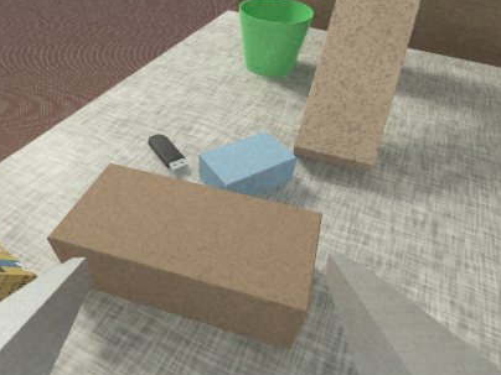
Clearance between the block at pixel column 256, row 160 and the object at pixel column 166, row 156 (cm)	1.4
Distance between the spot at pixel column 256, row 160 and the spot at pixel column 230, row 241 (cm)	9.9
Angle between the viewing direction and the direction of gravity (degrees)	47
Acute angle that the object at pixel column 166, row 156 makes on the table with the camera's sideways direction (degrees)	54
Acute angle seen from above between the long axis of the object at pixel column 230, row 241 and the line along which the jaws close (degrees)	17
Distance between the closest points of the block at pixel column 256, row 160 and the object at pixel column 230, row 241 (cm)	2.5
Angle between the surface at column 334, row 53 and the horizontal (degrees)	39
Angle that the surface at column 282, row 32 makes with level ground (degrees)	82
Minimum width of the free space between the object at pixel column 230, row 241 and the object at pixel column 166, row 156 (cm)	4.9
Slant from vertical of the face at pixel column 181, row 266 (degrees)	90
